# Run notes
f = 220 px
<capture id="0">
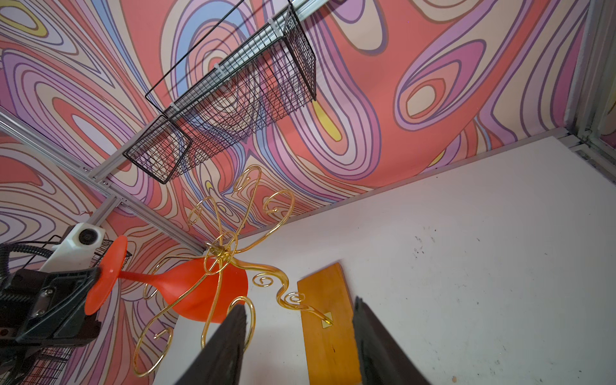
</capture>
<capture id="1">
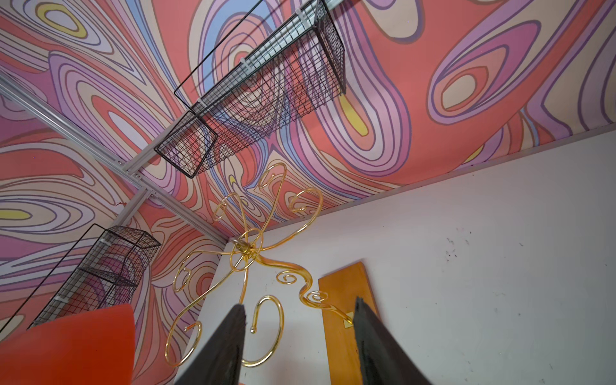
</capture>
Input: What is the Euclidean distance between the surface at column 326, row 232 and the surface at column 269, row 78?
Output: About 423 millimetres.
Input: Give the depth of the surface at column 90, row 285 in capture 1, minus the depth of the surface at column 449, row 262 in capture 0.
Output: 190 millimetres.
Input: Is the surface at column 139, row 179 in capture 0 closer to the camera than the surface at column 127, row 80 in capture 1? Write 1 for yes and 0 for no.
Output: 0
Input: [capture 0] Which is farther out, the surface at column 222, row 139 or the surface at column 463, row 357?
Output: The surface at column 222, row 139.
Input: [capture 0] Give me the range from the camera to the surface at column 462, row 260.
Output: About 405 millimetres.
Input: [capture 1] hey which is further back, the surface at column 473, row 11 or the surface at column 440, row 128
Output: The surface at column 440, row 128.
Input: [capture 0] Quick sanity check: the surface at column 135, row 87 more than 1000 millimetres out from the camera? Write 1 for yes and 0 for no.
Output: 0
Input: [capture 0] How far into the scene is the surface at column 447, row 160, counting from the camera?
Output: About 553 millimetres.
